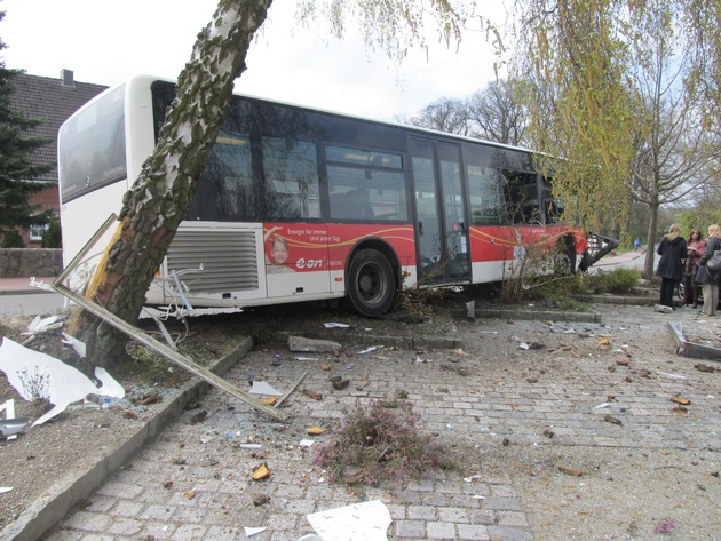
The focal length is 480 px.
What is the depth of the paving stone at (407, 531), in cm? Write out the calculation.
Edges: (390, 530), (425, 530)
True span ≈ 18.1 cm
Span in the image = 425 - 390 = 35 px
Distance from the camera = focal length · true span / span in the image = 480 · 18.1 / 35 = 248.2 cm
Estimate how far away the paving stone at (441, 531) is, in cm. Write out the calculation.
Edges: (426, 530), (455, 530)
True span ≈ 15.0 cm
Span in the image = 455 - 426 = 29 px
Distance from the camera = focal length · true span / span in the image = 480 · 15.0 / 29 = 248.3 cm
